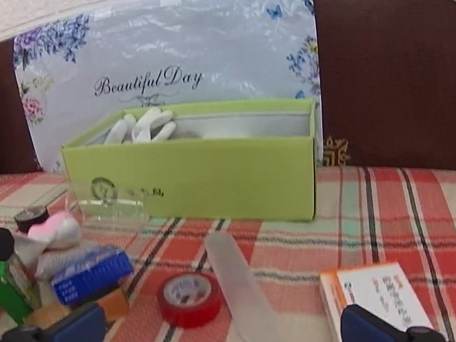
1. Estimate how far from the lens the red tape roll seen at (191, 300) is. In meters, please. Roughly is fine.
Approximately 0.26 meters.
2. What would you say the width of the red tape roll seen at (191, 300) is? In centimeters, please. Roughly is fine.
5 centimeters or so.
